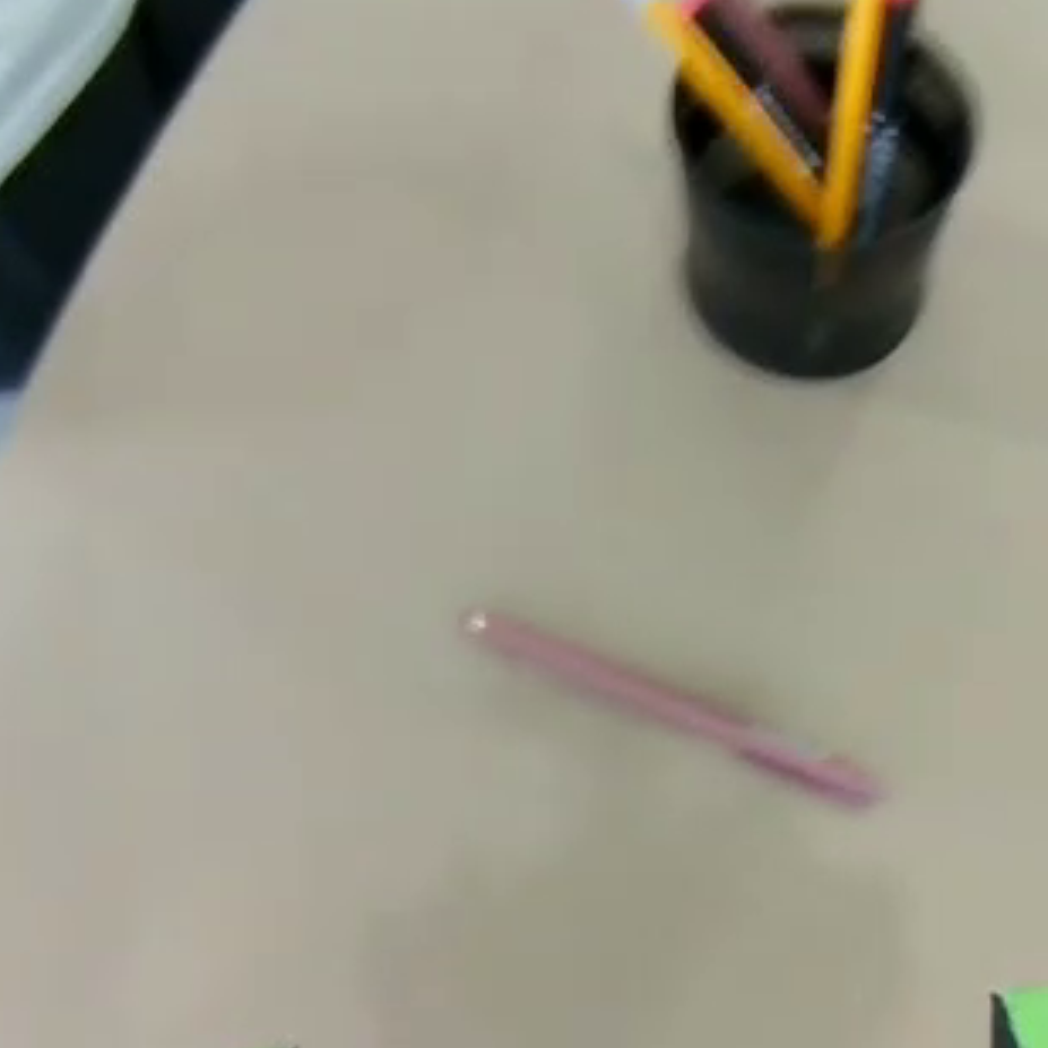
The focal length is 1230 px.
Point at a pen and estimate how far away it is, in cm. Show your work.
Pixel: (669, 707)
Opposite edges: (464, 617), (879, 796)
Size in pixels = √((879 − 464)² + (796 − 617)²) = 452 px
Real size ≈ 14.2 cm
Distance = focal length × real size ÷ size in pixels = 1230 × 14.2 ÷ 452 = 38.6 cm
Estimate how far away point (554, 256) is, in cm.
40.4
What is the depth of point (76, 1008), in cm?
39.1
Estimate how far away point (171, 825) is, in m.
0.39
